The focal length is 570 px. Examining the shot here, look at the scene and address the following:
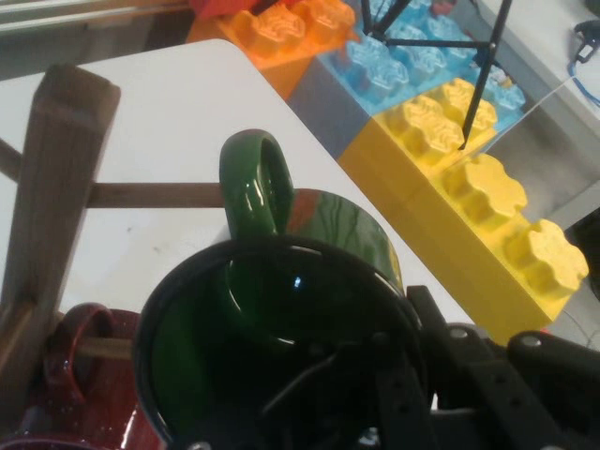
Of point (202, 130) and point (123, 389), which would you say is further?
point (202, 130)

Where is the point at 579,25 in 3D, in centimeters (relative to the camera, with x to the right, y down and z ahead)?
(72.6, -51.8, 148.9)

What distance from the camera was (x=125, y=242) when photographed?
1.665ft

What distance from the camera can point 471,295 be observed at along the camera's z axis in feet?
3.19

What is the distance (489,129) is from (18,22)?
83.5cm

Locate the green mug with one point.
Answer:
[348, 225]

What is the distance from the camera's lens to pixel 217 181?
59.9cm

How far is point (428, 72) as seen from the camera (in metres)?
1.11

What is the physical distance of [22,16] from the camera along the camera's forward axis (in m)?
0.75

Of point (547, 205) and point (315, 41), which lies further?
point (547, 205)

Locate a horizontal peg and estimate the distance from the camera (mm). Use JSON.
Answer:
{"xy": [155, 194], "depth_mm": 204}

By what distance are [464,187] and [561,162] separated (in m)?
1.26

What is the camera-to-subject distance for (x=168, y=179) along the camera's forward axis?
0.57 metres

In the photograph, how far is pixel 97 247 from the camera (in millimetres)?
494

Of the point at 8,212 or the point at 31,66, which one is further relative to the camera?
the point at 31,66

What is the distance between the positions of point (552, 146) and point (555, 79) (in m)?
0.76

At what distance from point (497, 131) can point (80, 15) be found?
790 mm

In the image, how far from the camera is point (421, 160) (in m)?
0.97

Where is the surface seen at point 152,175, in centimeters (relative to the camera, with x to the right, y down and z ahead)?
(-14.8, -4.8, 56.5)
